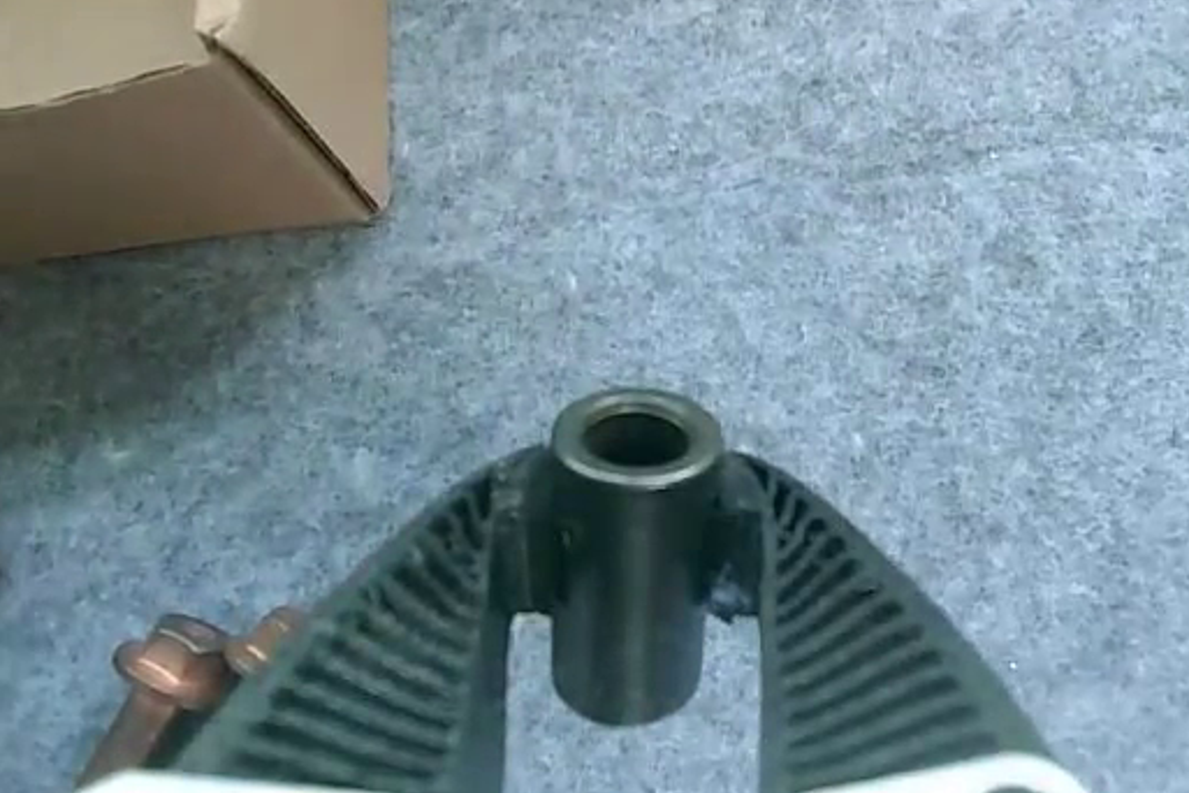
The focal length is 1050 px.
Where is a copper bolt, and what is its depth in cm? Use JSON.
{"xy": [174, 671], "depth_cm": 17.3}
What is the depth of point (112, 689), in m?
0.185
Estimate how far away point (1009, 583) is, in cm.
18.1
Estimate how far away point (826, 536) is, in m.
0.105
